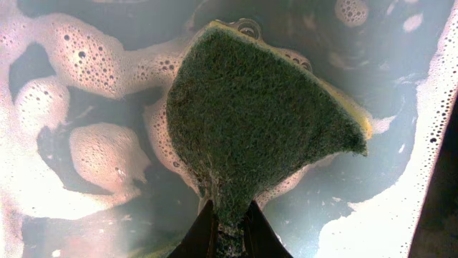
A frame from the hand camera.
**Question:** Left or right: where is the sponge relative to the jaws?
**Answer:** Right.

